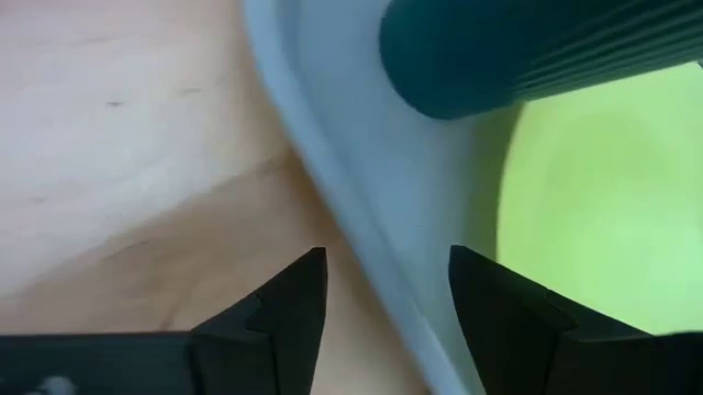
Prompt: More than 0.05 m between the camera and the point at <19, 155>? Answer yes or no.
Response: yes

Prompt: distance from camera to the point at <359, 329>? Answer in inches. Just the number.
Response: 5.3

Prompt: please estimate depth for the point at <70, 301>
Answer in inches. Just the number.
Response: 3.8

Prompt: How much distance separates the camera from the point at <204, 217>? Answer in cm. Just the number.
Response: 11.4

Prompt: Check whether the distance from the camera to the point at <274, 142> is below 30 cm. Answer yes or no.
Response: yes

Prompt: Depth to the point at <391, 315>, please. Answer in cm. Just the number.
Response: 13.8

